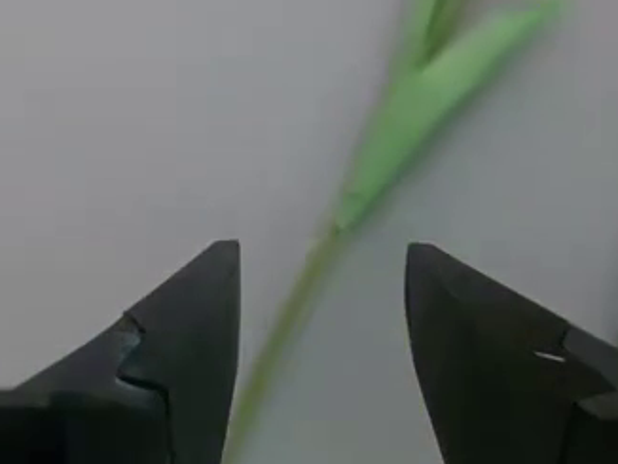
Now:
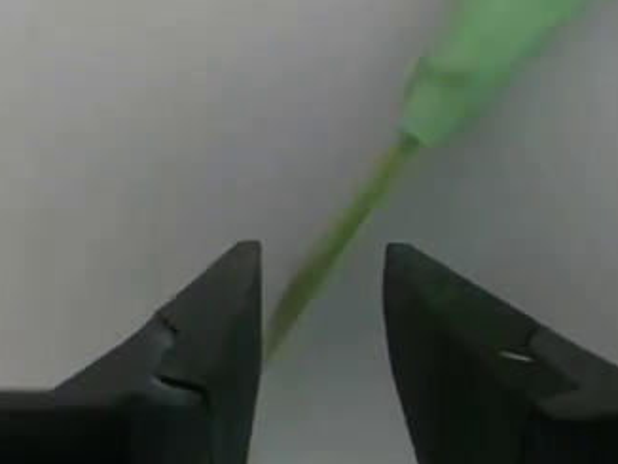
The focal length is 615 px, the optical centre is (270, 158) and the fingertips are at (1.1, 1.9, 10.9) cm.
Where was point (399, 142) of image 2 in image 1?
[329, 232]
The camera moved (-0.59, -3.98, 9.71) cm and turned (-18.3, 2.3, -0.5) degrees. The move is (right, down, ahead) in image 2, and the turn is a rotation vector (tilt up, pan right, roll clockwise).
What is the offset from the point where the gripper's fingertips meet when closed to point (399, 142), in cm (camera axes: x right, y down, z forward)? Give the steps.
Match in image 1: (329, 232)
Lens distortion: small
With the camera's turn undone = (329, 232) rotated by (18.3, -2.3, 0.5) degrees = (305, 34)
Disparity in y = 34 - 142 = -108 px
Pixels from centre = 34 - 158 = -124 px
Depth = (focal length · move down - pixels from centre · move ahead) / disparity = (615 · (-3.98) - (-124) · 9.71) / (-108) = (-2447.7 - (-1204.04)) / (-108) = -1243.66 / (-108) = 11.5 cm
Right of the camera = (x - centre x) · depth / focal length = (399 - 270) · 11.5 / 615 = 2.4 cm
Down from the camera = (y - centre y) · depth / focal length = (142 - 158) · 11.5 / 615 = -0.3 cm
Offset = (right, down, depth) - fingertips = (2.4, -0.3, 11.5) - (1.1, 1.9, 10.9) = (1.3, -2.2, 0.6) cm
Is that point where the fingertips would close? maybe
